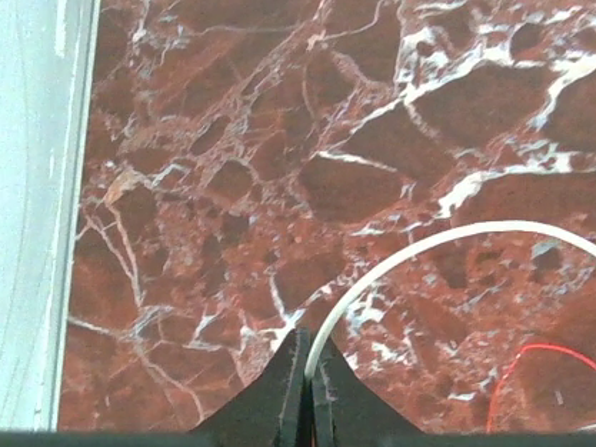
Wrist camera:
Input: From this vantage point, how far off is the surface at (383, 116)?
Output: 39.2 cm
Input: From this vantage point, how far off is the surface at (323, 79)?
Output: 41.5 cm
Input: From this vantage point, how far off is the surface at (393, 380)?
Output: 34.0 cm
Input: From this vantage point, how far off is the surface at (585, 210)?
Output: 33.3 cm
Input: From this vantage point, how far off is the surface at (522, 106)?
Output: 36.3 cm
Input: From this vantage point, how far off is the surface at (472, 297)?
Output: 33.9 cm
